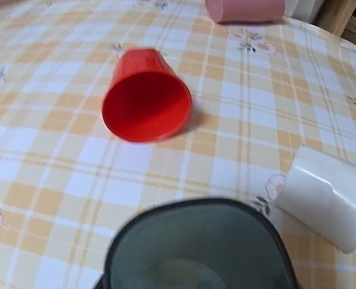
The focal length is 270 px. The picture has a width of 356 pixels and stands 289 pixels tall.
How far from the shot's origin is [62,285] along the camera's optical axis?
0.468 feet

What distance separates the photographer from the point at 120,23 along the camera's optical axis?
0.35 m

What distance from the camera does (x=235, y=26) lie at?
0.38 metres

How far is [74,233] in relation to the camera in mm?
165

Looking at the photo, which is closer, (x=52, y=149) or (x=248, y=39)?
(x=52, y=149)

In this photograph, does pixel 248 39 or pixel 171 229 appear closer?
pixel 171 229

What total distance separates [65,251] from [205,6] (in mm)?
420

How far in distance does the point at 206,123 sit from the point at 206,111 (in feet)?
0.05

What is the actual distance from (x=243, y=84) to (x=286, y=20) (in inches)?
9.18

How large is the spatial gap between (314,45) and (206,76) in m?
0.22

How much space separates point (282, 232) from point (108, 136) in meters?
0.16

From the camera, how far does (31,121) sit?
0.742 feet

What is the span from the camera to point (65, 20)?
36.4 centimetres

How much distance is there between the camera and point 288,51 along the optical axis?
350 mm

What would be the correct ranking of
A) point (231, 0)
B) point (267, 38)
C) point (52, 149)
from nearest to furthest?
point (52, 149)
point (231, 0)
point (267, 38)

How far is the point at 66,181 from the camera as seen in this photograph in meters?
0.19

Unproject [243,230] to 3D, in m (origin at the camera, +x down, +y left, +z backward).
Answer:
(0.028, -0.022, -0.084)

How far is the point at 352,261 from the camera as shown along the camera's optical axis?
0.540 feet

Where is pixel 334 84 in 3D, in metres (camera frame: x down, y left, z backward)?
(-0.091, -0.205, -0.314)

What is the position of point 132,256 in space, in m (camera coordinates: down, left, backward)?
(0.034, 0.014, -0.076)

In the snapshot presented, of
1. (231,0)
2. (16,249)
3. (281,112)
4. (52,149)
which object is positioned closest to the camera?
(16,249)

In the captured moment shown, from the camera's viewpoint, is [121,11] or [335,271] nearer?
[335,271]

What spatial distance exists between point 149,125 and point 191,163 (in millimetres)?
50
